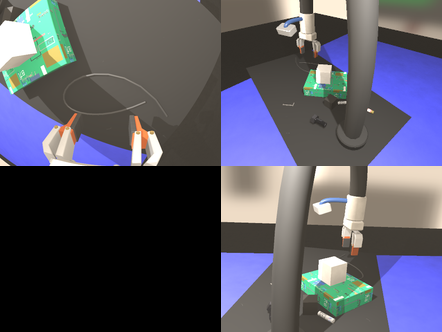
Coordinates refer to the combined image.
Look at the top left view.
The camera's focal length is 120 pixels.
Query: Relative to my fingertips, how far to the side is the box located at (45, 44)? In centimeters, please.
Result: left: 9.0 cm
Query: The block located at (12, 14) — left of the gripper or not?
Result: yep
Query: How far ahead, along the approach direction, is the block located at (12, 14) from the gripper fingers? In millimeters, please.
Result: 38 mm
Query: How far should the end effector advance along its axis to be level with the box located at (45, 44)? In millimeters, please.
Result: 26 mm
